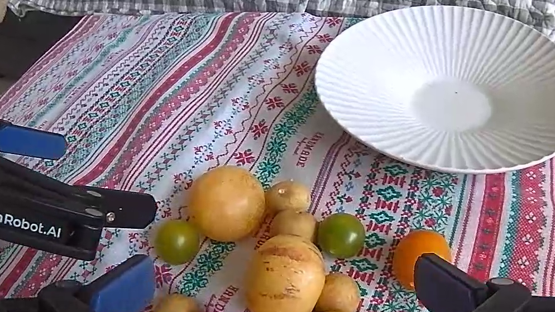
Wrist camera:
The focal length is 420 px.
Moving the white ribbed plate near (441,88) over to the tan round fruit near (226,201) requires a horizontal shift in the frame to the left.
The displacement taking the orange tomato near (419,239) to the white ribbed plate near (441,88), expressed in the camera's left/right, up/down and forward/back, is 5.8 centimeters to the right, 10.3 centimeters up and 11.2 centimeters forward.
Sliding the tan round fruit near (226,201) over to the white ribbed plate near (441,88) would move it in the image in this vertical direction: up.
